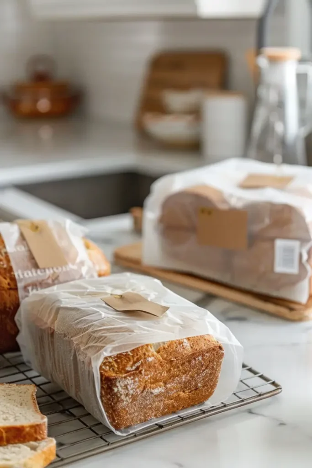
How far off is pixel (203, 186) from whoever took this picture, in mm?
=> 1431mm or so.
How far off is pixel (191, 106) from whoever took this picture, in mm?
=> 2319mm or so.
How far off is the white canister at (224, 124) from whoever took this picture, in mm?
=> 2183mm or so.
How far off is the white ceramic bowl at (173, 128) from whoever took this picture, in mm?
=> 2285mm or so.
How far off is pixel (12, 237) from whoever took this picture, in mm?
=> 1278mm or so.
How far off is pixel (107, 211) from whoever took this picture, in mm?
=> 2336mm or so.
